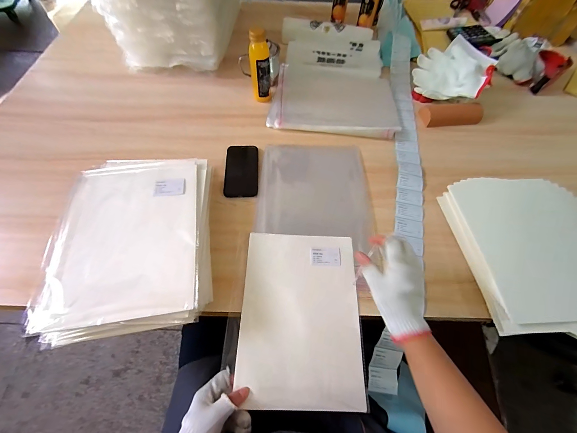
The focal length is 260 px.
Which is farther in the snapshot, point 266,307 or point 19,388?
point 19,388

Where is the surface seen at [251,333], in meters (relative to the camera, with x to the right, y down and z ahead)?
(-0.065, 0.204, 0.448)

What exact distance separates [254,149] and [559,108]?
3.353ft

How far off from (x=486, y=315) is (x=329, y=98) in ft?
2.19

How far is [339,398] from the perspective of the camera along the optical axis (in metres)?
0.41

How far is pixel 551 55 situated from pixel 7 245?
5.405 feet

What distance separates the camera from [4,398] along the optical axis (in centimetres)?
108.0

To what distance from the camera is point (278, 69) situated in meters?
0.81

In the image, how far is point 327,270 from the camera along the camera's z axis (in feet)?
1.69

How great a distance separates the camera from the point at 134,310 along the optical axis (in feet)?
1.31

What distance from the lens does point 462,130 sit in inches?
29.46

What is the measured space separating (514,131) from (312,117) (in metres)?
0.60

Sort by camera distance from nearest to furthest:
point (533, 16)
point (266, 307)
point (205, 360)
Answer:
point (266, 307), point (205, 360), point (533, 16)

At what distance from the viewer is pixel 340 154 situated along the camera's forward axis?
2.235 ft

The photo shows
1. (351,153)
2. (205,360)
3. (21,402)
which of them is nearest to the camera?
(205,360)

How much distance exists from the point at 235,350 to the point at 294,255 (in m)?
0.20

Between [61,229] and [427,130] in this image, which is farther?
[427,130]

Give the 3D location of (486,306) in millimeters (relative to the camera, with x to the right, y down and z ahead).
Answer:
(379, 171, 490)

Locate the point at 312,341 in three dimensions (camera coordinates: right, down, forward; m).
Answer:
(0.041, 0.218, 0.448)

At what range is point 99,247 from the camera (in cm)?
45.1

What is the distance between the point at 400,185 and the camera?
62.7 centimetres

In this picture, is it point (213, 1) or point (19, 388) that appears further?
point (19, 388)

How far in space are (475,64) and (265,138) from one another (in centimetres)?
65.2
